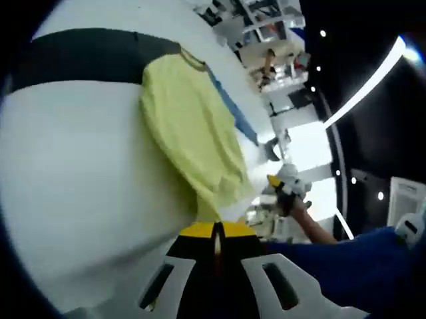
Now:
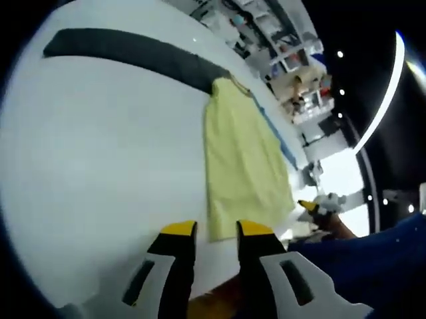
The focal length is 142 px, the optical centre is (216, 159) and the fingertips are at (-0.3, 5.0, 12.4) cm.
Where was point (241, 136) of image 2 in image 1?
[184, 117]
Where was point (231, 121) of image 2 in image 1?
[171, 101]
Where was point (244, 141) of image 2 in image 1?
[187, 122]
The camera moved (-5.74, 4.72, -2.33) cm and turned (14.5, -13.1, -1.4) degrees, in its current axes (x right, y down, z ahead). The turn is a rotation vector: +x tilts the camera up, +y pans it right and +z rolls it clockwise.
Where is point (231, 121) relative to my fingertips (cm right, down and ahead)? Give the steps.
Same point in image 1: (171, 101)
Lens distortion: too large to triangulate
Depth by eye ≈ 25.0 cm
Right of the camera ≈ 2.7 cm
Down from the camera ≈ -7.0 cm
Offset = (right, down, depth) - fingertips = (2.7, -7.0, 25.0) - (-0.3, 5.0, 12.4) = (3.0, -12.0, 12.6) cm
If I closed now, would that point be between the fingertips? no
